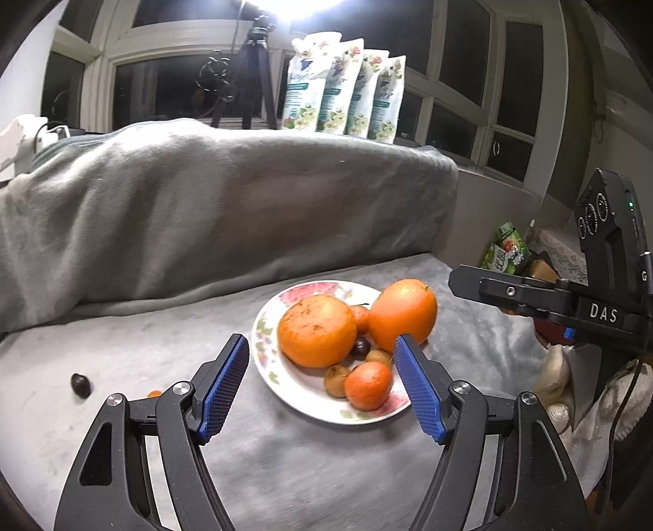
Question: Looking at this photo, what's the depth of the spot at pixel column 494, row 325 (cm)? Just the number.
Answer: 30.9

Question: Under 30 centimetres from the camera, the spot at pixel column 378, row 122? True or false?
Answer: false

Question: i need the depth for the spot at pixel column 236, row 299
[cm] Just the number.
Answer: 30.1

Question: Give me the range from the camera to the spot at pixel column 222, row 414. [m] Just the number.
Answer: 0.078

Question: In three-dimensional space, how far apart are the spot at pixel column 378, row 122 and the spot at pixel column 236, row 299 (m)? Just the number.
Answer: 0.466

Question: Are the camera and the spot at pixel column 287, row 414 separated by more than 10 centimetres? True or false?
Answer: true

